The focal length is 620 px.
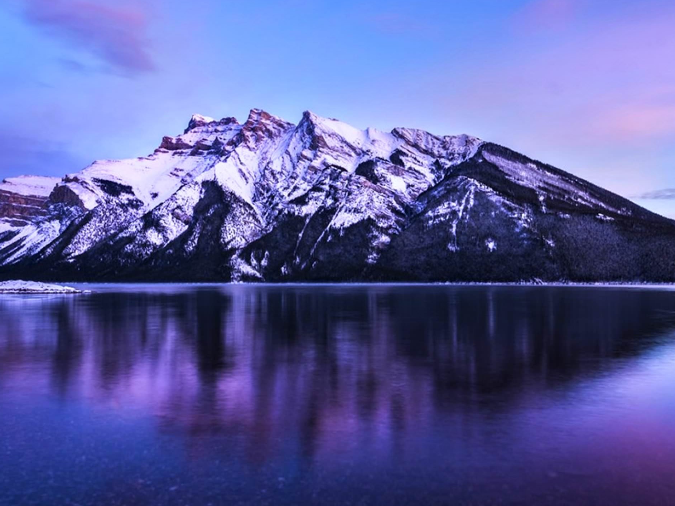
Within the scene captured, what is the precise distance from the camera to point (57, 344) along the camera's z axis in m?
48.4

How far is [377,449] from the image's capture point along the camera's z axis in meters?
19.4

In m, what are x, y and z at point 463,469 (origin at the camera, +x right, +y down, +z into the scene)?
(3.53, 6.17, 17.34)

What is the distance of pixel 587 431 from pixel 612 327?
46422mm

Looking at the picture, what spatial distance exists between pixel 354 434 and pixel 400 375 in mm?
12811

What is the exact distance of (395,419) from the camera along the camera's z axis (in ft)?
76.5

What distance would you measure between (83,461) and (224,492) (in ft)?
17.5

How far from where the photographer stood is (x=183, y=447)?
19494 mm

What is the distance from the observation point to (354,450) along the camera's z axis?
759 inches

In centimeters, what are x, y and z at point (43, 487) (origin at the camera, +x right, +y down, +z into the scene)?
(-770, 617, 1557)

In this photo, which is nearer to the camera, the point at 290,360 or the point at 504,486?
the point at 504,486

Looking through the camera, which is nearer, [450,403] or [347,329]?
[450,403]

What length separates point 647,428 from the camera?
2235cm

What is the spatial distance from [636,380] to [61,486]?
2797 centimetres

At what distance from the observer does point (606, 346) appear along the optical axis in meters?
47.0

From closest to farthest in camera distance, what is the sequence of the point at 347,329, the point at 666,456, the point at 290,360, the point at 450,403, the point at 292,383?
the point at 666,456, the point at 450,403, the point at 292,383, the point at 290,360, the point at 347,329

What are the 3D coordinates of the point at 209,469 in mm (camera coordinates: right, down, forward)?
(-3680, 6246, 17252)

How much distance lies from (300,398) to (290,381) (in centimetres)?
445

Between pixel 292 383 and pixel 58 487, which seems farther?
pixel 292 383

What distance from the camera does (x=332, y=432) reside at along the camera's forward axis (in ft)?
70.2

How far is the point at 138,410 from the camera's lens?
2458 cm

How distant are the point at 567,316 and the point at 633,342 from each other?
3125 centimetres

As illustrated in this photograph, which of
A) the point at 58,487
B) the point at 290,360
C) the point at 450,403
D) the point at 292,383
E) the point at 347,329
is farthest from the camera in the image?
the point at 347,329
